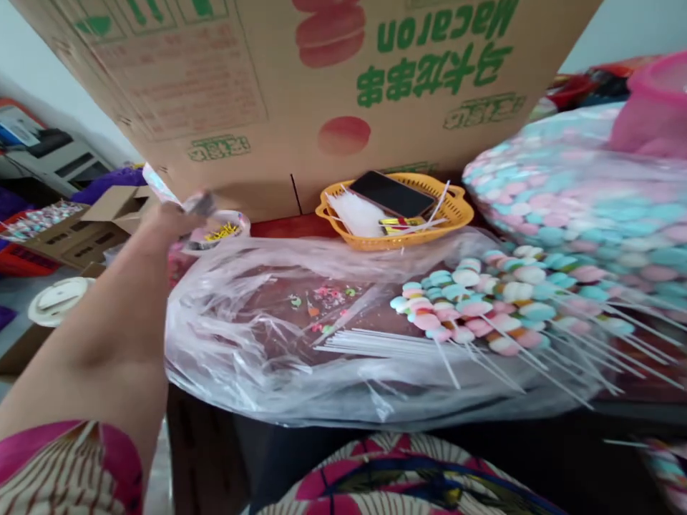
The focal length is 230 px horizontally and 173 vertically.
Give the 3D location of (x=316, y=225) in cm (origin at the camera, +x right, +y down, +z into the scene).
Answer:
(-6.8, -10.3, 54.8)

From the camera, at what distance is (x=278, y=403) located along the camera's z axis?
255mm

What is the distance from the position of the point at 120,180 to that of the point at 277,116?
1916mm

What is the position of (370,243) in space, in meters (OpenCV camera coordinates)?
(0.048, -0.036, 0.463)

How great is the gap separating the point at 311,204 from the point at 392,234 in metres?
0.221

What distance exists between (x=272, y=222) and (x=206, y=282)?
0.889 feet

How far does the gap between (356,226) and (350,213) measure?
0.040m

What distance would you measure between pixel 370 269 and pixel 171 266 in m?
0.344

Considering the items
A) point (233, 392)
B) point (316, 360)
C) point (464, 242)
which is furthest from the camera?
point (464, 242)

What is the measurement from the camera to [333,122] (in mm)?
402

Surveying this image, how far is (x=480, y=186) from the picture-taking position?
0.453 meters

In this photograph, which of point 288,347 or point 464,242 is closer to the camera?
point 288,347

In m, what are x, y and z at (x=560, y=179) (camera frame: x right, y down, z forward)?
(0.292, -0.142, 0.380)

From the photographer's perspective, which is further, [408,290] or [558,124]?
[558,124]

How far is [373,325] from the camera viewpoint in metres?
0.358

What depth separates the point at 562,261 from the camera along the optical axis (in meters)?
0.376

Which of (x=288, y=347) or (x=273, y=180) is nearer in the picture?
(x=288, y=347)

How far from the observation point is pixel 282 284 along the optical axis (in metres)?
0.396

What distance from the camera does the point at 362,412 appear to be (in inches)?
10.56

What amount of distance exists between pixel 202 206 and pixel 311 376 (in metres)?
0.387

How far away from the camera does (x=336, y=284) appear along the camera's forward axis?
15.90 inches

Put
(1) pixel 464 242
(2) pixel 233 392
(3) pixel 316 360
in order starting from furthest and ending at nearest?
(1) pixel 464 242, (3) pixel 316 360, (2) pixel 233 392

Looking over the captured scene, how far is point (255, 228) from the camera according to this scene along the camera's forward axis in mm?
505
